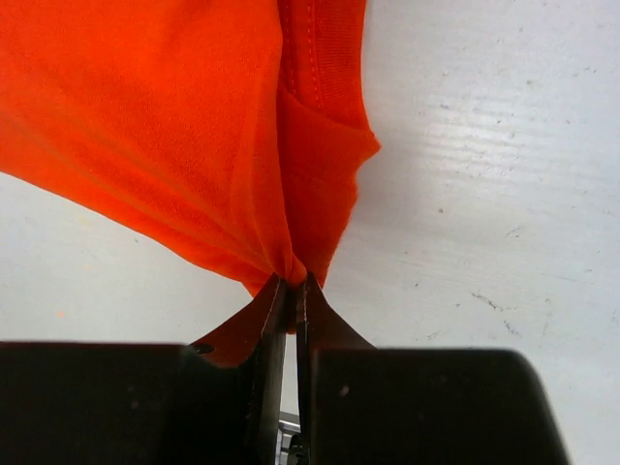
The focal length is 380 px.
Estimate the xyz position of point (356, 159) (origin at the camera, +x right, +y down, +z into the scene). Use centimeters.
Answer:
(1.8, -3.1, 14.7)

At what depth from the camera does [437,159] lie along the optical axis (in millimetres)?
155

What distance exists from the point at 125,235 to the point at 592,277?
23.6 centimetres

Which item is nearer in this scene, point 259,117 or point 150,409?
point 150,409

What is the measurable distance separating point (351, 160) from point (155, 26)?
85mm

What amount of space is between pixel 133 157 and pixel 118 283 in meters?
0.11

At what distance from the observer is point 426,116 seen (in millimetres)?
146

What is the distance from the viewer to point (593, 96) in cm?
13.2

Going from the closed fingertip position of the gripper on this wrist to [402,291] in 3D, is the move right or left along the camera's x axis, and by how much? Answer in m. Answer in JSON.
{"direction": "right", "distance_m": 0.054}

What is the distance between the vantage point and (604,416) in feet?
0.72

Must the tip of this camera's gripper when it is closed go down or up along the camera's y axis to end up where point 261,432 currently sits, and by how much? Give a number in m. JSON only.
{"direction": "down", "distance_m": 0.017}

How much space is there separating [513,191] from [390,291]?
76 millimetres

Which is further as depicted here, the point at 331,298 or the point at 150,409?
the point at 331,298

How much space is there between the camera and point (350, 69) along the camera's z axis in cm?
12.8

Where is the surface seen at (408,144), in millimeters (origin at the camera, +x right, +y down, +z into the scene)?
(40, -38, 154)

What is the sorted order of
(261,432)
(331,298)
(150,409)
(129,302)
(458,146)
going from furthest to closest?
(129,302)
(331,298)
(458,146)
(261,432)
(150,409)

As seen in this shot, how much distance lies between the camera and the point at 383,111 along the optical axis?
148 millimetres

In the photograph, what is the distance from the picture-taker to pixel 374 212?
0.571ft

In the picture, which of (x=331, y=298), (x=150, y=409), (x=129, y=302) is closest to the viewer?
(x=150, y=409)

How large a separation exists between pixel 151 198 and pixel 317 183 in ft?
0.23

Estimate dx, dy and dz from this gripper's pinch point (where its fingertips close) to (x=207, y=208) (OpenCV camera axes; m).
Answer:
(-0.036, -0.029, 0.006)

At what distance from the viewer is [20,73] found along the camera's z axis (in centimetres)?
15.7

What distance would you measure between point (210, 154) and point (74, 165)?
0.07 metres

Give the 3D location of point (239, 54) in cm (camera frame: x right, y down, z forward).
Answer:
(-2.4, -6.3, 12.9)

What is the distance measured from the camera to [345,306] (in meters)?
0.21

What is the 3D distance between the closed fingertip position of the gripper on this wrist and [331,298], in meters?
0.06
